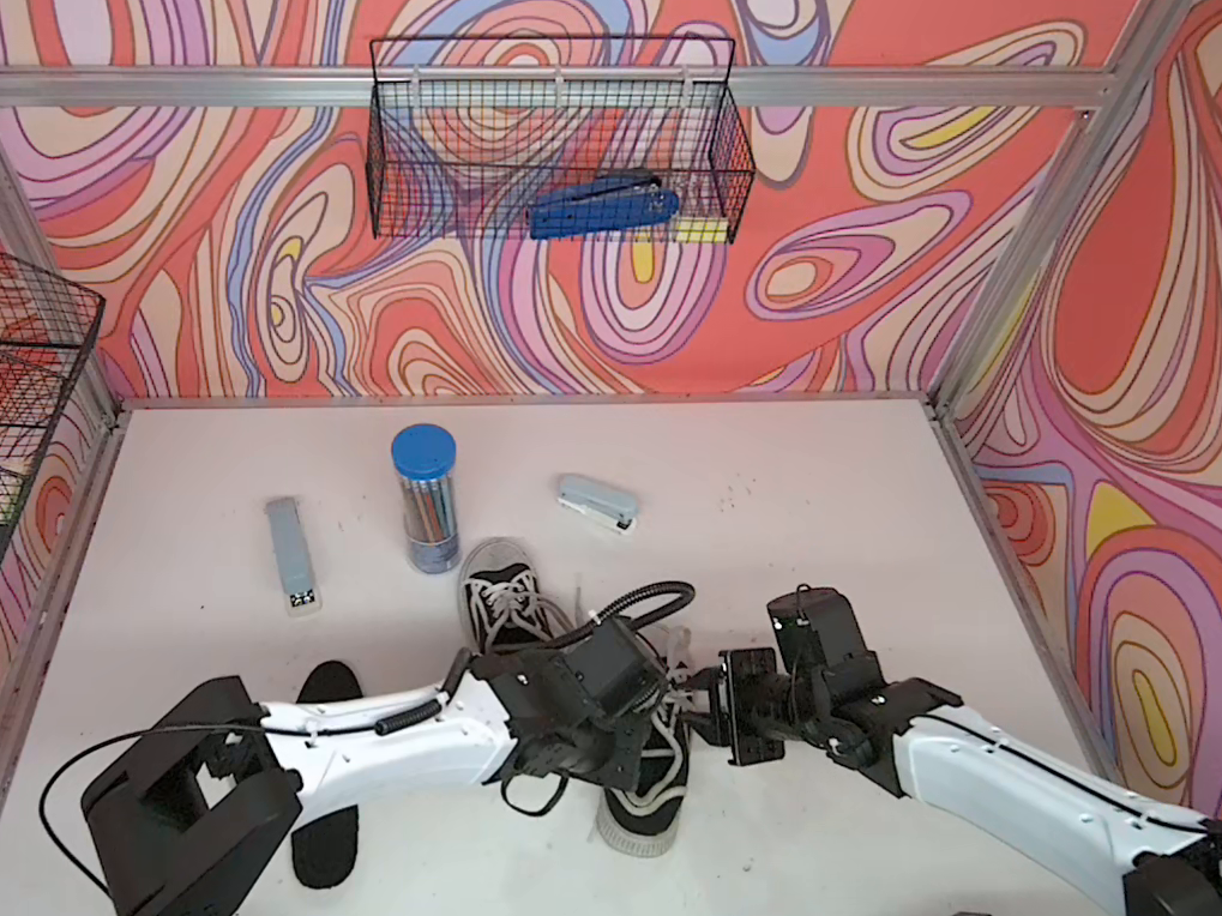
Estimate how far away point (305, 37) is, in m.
0.90
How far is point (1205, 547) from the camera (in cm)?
81.0
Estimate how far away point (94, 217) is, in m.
1.03
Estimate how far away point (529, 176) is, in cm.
101.9
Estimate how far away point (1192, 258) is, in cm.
82.5
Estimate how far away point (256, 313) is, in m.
1.16
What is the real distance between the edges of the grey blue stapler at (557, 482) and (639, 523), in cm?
11.3
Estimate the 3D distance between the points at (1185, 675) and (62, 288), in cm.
114.7
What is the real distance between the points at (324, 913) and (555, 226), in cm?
68.2
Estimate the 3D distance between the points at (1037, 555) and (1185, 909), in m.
0.73
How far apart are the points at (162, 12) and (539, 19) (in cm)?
37.7
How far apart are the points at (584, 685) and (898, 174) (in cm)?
74.1
